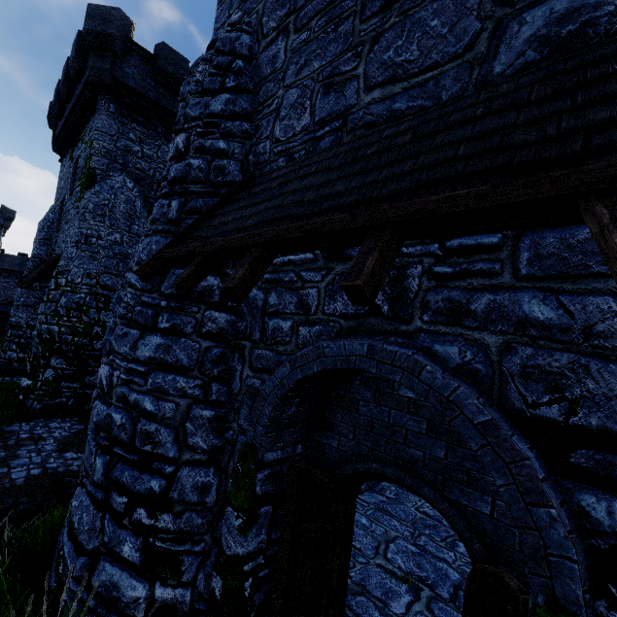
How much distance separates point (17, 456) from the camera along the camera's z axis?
8517mm

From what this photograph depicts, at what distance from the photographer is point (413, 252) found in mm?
2901

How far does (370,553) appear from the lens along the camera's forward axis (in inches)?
253

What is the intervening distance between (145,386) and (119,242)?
38.5 feet

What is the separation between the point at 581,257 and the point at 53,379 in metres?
15.8

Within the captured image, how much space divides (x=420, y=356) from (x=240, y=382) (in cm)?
269

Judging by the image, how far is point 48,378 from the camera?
12088 millimetres

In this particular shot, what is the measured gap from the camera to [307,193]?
298cm

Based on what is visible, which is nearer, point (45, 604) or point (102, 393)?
point (45, 604)

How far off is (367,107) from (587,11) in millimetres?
1836

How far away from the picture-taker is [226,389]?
4.60m

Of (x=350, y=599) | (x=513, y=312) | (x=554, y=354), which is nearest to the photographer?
(x=554, y=354)

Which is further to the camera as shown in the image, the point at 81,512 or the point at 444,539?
the point at 444,539

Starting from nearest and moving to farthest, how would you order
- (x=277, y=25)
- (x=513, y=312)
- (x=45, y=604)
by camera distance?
(x=513, y=312) < (x=45, y=604) < (x=277, y=25)

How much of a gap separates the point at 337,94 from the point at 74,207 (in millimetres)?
16345

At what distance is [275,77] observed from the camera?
4805 millimetres

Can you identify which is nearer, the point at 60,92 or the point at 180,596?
the point at 180,596

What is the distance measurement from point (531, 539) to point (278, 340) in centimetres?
291

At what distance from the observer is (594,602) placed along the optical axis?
184 cm

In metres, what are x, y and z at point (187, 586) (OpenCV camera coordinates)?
(-1.59, 3.65, 4.06)

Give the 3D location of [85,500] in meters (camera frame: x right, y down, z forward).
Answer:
(-3.31, 2.86, 4.61)

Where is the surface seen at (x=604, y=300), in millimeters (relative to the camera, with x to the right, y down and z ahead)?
(1885, -47, 1980)

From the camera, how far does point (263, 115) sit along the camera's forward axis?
4.89 meters
